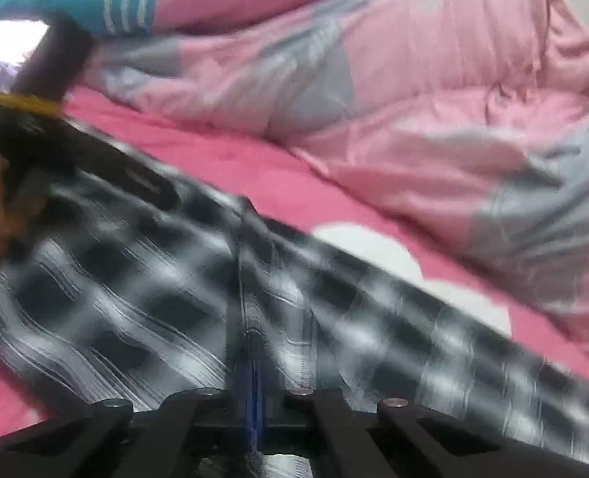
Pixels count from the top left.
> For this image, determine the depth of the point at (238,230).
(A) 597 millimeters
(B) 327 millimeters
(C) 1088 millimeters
B
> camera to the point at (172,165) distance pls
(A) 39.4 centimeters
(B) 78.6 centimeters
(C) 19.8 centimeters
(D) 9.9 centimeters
A
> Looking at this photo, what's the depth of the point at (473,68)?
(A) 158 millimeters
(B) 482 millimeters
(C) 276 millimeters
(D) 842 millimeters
B
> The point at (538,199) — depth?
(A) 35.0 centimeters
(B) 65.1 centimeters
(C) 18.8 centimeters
A
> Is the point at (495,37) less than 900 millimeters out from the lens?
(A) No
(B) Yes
B
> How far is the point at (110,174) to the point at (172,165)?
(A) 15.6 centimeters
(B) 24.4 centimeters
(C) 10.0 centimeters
A
